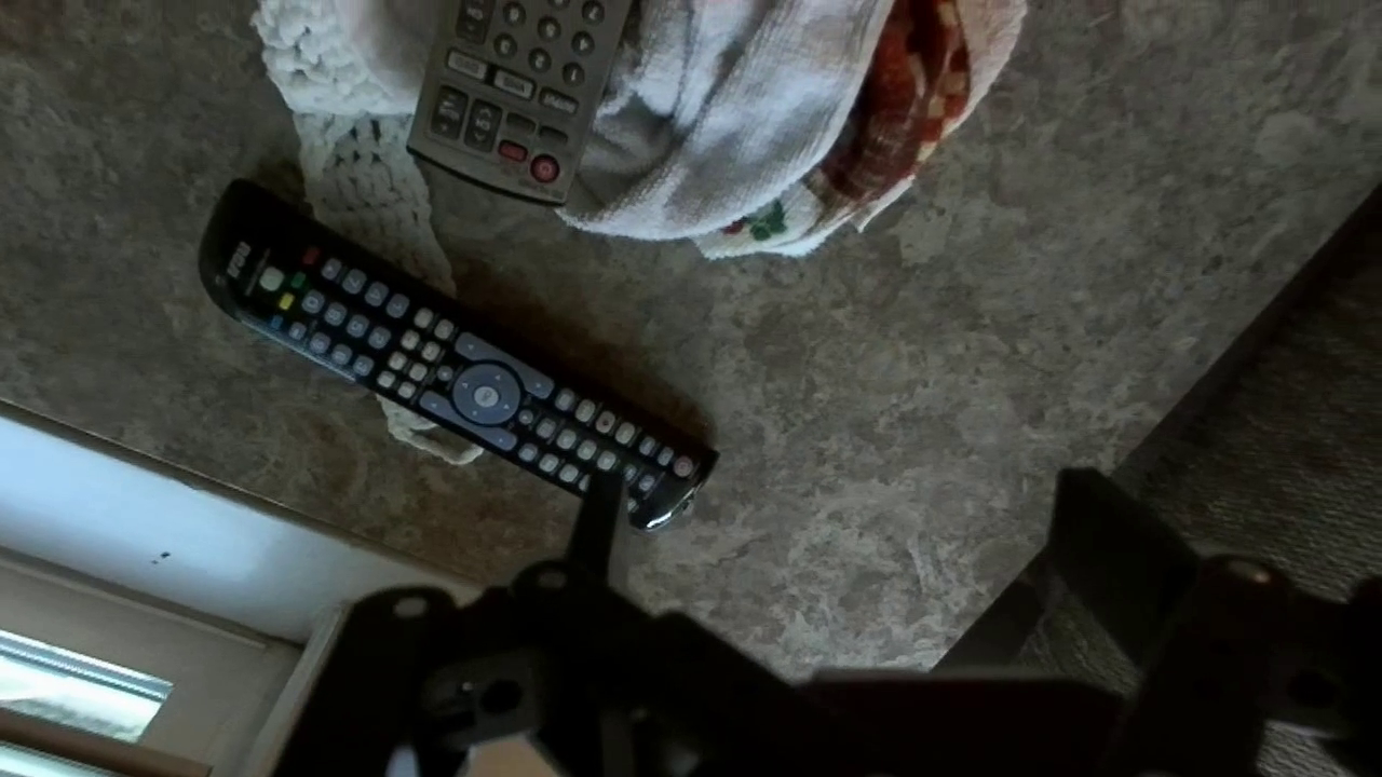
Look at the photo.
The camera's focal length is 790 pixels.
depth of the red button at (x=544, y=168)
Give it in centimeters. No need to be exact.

23

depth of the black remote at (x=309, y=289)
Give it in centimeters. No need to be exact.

28

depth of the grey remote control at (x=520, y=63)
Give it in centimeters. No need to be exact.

22

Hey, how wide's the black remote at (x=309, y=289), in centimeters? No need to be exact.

5

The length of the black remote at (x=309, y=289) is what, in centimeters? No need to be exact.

21

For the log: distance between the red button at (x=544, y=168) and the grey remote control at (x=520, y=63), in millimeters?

29

